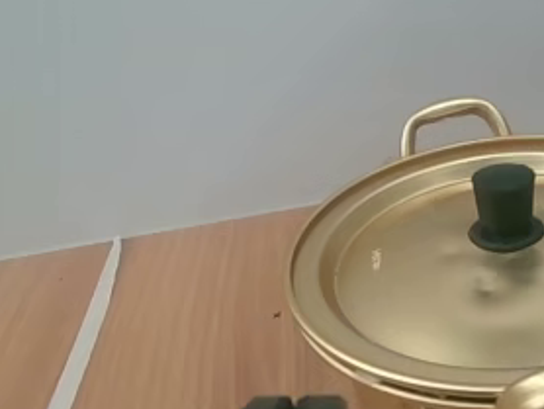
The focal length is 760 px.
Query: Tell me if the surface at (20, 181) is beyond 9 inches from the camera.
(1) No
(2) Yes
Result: 2
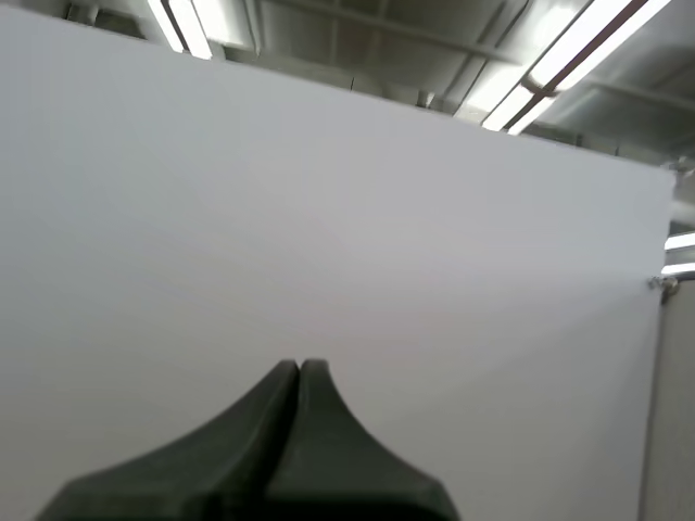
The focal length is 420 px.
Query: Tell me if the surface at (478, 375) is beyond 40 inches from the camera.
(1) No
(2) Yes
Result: 1
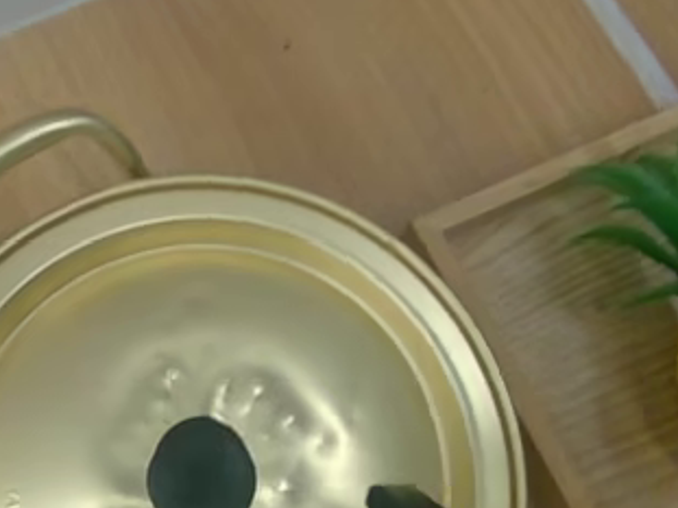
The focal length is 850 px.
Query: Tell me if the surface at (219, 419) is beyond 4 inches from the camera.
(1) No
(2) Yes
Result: 2
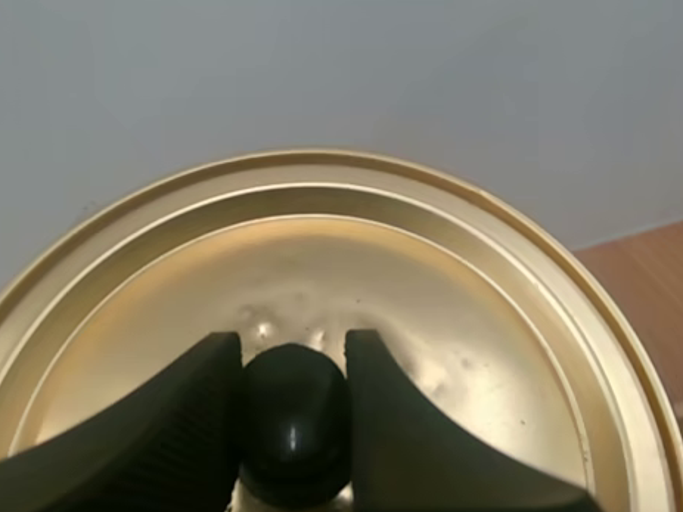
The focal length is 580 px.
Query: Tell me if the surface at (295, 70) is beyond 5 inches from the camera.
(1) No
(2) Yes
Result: 2
